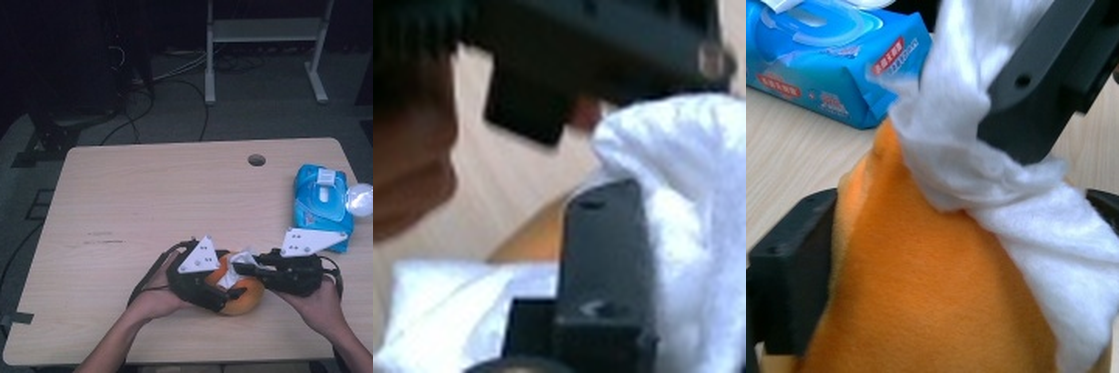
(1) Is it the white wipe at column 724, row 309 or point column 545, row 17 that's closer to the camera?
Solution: The white wipe at column 724, row 309
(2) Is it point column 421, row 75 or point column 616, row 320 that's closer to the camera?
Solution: Point column 616, row 320
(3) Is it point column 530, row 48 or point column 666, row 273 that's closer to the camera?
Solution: Point column 666, row 273
